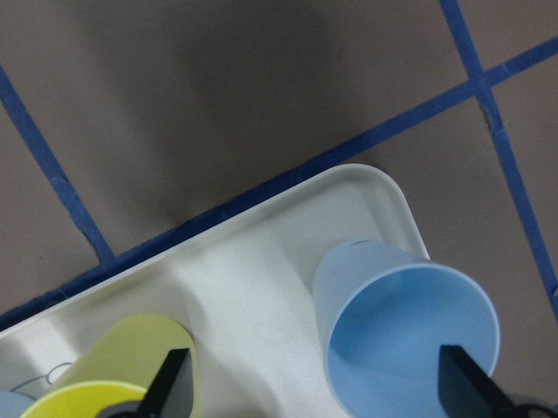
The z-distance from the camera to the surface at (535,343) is 27.6 centimeters.
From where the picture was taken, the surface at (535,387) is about 28.3 centimeters away.
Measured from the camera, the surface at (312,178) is 23.1 centimeters away.
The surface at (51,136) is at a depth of 21.8 centimeters.
